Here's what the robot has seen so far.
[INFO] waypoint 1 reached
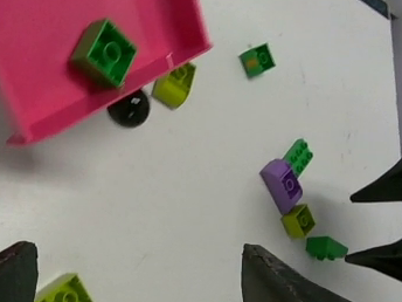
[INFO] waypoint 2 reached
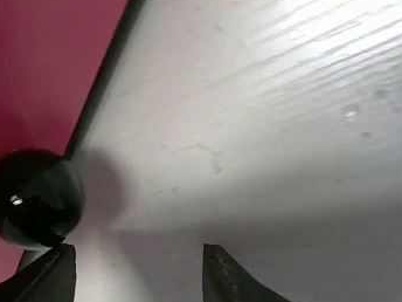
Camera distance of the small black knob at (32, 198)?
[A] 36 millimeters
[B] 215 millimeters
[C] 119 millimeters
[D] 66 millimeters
C
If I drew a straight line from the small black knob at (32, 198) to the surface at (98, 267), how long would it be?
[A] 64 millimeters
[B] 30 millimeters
A
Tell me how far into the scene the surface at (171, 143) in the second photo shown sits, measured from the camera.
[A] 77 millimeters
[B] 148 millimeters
B
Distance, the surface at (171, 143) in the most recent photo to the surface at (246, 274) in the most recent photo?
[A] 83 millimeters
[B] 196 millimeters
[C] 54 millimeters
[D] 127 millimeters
C
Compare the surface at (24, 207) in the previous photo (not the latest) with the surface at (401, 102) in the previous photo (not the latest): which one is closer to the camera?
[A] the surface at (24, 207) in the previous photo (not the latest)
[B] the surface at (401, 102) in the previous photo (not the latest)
A
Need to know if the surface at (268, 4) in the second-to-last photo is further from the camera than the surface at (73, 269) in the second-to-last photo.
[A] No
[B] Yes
B
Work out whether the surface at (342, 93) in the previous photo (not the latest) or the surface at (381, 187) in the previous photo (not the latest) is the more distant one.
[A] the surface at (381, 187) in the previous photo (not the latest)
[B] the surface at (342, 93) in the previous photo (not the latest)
B
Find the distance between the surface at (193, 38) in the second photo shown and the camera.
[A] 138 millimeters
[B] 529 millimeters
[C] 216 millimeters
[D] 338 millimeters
A
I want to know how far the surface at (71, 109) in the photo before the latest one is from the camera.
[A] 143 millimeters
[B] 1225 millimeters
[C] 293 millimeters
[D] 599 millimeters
C
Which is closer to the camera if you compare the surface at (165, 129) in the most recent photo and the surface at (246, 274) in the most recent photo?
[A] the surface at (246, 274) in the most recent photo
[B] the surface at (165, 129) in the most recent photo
A
